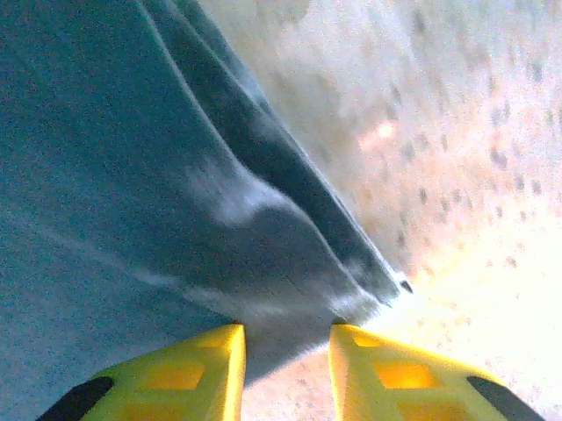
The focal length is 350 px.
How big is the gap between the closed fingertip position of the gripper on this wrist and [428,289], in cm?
4.2

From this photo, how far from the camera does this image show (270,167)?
6.3 centimetres

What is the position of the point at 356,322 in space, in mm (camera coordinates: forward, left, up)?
(91, -20, -29)

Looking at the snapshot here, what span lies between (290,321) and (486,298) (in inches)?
2.43

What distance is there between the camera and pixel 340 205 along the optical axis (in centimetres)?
7.3

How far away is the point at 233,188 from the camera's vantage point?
6.4 centimetres

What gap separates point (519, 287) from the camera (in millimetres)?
101

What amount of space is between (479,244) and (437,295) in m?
0.02

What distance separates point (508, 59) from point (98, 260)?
0.287ft

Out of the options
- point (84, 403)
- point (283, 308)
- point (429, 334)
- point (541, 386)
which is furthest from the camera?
point (541, 386)

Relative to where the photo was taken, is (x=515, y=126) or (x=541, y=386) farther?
(x=541, y=386)

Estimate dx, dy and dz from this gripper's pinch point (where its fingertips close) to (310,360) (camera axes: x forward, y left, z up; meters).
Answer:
(0.015, -0.007, -0.012)

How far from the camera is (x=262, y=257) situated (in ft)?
0.24

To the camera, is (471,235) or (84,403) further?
(471,235)

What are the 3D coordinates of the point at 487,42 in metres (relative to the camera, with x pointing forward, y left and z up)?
(0.059, -0.036, 0.030)

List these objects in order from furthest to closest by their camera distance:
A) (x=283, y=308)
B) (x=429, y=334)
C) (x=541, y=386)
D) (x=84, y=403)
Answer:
(x=541, y=386) → (x=429, y=334) → (x=283, y=308) → (x=84, y=403)

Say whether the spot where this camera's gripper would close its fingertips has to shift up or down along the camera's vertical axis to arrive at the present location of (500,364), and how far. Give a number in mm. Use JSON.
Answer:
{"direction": "down", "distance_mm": 22}

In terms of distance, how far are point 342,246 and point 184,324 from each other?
0.140 feet

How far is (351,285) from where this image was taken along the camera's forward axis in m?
0.08

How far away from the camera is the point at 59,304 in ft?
0.25

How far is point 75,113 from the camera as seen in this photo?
0.05 meters

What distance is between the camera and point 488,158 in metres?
0.07

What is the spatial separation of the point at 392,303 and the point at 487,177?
40 millimetres

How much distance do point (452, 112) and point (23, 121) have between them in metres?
0.07

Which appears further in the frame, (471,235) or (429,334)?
(429,334)

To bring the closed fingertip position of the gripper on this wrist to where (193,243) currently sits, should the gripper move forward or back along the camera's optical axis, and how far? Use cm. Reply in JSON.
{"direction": "back", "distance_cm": 2.3}

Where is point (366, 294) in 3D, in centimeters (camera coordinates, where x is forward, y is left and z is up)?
(8.4, -2.1, -2.0)
